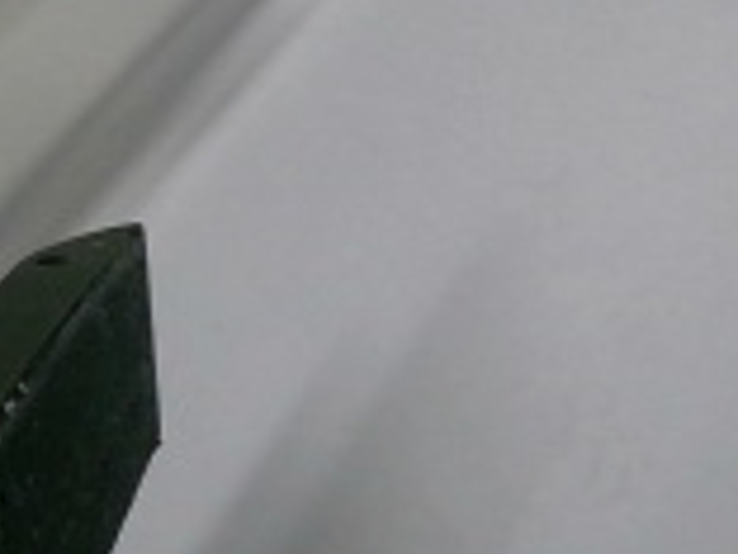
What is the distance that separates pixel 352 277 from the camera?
6.22 inches

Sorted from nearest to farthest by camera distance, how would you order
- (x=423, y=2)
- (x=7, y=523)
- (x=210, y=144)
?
(x=7, y=523) < (x=210, y=144) < (x=423, y=2)

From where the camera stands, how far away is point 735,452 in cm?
15.1

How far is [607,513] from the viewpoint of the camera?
14.4cm

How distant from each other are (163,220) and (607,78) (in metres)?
0.083

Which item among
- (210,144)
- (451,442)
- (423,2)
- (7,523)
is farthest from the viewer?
(423,2)

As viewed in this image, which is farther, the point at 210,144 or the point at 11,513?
the point at 210,144

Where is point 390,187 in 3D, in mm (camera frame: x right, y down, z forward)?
(4, -15, 167)

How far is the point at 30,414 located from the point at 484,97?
0.397ft

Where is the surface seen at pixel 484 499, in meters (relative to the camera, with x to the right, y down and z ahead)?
(0.016, 0.031, 0.143)

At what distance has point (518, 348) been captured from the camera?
15.5 cm

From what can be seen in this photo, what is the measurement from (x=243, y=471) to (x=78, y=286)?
6.1cm

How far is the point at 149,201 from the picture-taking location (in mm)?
161

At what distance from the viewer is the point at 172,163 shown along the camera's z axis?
0.165m

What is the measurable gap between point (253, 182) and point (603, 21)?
0.243 feet

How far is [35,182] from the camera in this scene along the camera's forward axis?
16.1cm

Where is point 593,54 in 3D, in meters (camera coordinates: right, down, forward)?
(0.041, -0.040, 0.185)

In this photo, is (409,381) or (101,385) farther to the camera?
(409,381)

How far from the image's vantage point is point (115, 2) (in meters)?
0.179

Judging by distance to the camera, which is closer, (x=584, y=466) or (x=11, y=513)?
(x=11, y=513)

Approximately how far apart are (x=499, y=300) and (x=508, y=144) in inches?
1.19

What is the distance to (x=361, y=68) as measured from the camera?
178mm

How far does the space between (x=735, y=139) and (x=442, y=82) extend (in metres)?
0.053
